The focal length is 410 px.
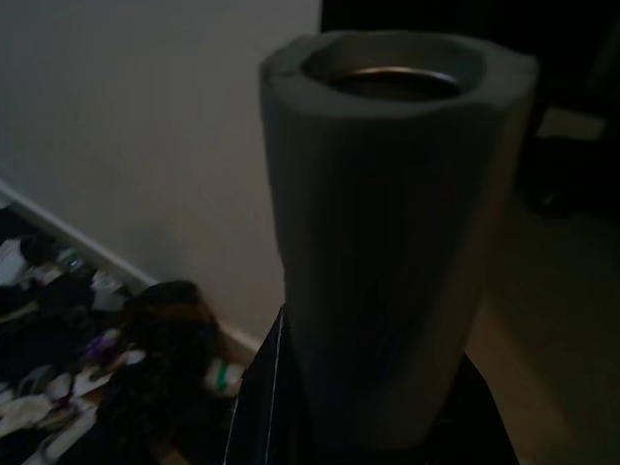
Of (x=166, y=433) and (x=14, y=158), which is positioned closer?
(x=166, y=433)

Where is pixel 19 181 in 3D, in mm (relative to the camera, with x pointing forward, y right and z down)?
(780, -552, -97)

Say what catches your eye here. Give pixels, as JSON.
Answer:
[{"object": "broom handle", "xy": [392, 234]}]

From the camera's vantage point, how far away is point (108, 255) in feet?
2.32

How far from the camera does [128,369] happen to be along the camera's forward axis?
55.3 cm

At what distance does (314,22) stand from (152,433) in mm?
480

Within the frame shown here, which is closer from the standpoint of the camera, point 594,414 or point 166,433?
point 166,433

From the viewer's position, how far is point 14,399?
53.9cm

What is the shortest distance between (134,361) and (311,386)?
575mm

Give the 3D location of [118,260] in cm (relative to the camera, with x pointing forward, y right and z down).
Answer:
(69.7, -32.5, 4.7)

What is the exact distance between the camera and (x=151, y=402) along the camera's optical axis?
0.51 meters

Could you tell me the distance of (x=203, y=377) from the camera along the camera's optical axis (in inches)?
21.08

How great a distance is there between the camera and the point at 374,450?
2.60 inches

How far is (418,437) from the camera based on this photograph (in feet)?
0.22

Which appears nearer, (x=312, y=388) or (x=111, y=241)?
(x=312, y=388)

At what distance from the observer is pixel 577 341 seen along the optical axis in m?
0.72

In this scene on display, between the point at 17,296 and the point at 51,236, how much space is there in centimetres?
13.4

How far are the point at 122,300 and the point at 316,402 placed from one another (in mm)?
691
